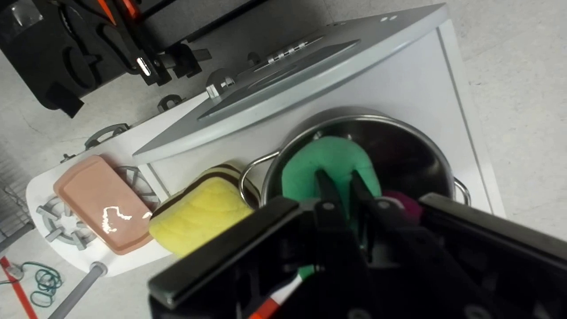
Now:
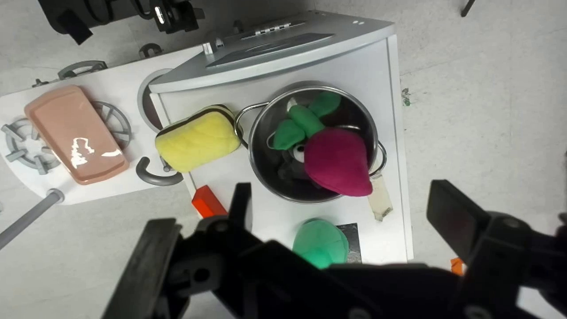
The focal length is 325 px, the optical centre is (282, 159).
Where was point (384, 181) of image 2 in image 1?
hidden
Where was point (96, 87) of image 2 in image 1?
[117, 152]
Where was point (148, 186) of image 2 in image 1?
hidden
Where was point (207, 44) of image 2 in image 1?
[211, 86]
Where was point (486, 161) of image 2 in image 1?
out of view
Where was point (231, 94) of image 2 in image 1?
[238, 146]
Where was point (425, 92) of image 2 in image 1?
[478, 83]
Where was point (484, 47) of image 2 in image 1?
[541, 18]
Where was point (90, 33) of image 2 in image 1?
[82, 103]
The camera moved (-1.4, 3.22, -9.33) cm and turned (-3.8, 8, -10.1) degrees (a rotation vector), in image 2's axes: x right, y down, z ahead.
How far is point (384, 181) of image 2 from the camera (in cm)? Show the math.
Same point in image 1: hidden, so can't triangulate
Estimated depth ≈ 37.7 cm
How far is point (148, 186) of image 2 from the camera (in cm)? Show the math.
Same point in image 1: hidden, so can't triangulate
Estimated depth ≈ 81.4 cm
